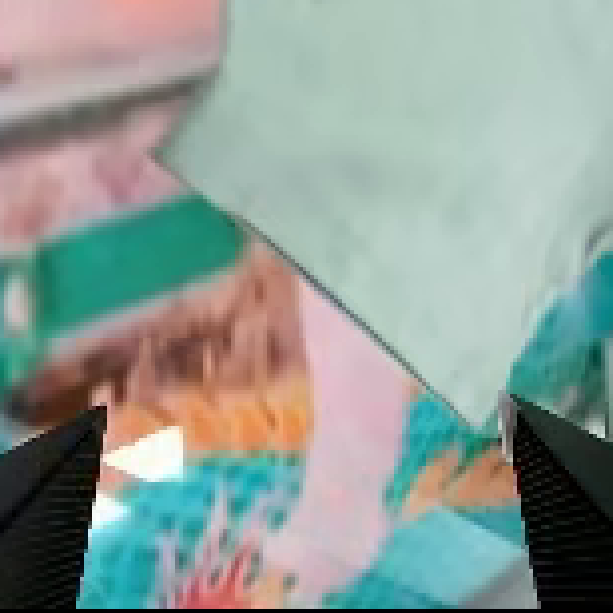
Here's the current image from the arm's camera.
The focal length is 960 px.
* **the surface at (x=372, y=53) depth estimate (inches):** 10.2
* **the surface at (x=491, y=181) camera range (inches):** 12.3
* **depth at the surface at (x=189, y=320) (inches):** 10.1
